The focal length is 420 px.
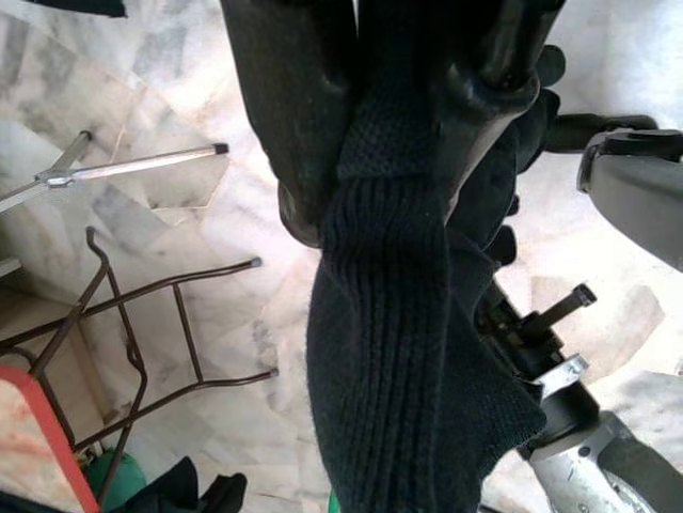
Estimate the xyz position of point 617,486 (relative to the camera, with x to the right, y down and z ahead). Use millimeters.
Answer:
(171, 138, 262)

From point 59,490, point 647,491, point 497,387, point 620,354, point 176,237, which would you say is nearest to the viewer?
point 497,387

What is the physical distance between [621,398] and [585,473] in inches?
33.97

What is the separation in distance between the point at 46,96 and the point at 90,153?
7.05 inches

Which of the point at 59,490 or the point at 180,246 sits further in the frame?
the point at 180,246

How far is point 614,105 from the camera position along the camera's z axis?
29.24 inches

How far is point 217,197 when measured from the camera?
3.682 ft

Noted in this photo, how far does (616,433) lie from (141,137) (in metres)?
1.18

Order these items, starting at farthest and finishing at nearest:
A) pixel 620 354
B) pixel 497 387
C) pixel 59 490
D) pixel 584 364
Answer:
pixel 620 354 → pixel 59 490 → pixel 584 364 → pixel 497 387

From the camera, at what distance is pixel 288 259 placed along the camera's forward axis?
3.748ft

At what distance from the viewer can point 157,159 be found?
3.152 feet

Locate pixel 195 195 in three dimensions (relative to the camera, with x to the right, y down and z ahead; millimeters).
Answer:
(-388, -183, 1143)

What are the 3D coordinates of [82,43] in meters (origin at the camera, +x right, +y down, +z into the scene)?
(-0.635, -0.542, 1.046)

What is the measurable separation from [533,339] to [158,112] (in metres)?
1.05

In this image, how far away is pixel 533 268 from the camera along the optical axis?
2.997ft

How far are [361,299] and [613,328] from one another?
40.74 inches

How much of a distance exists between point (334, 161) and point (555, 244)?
36.38 inches

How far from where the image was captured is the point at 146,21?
965 millimetres

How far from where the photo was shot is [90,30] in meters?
1.02

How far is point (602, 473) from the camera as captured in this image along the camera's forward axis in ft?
0.88

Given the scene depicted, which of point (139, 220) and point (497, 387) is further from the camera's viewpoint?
point (139, 220)

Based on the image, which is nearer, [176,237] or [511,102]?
[511,102]

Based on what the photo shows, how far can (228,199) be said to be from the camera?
111.3 cm
